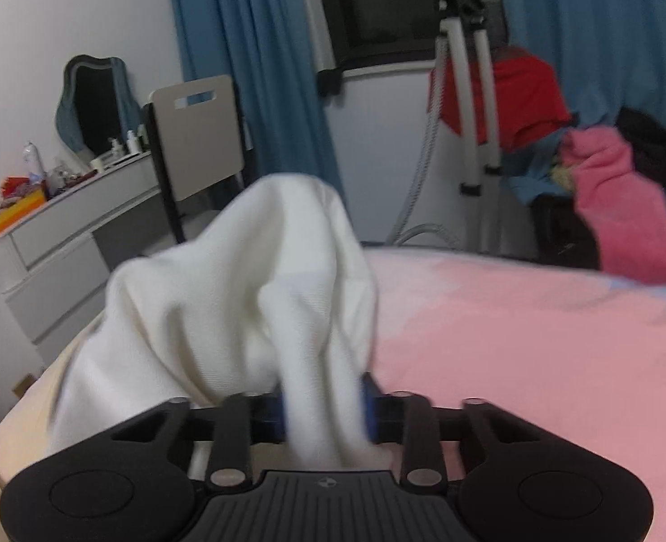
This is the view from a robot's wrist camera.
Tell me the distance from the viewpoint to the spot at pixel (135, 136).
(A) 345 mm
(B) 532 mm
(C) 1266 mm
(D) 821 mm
(C) 1266 mm
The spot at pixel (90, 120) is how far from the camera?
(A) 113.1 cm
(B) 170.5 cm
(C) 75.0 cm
(A) 113.1 cm
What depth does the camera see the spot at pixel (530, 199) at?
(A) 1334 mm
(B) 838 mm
(B) 838 mm
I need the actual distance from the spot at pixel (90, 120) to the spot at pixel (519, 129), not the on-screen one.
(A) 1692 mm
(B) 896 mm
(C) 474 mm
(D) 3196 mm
(A) 1692 mm
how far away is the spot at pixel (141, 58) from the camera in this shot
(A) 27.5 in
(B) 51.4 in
(B) 51.4 in
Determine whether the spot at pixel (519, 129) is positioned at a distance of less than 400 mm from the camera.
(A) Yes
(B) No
(B) No
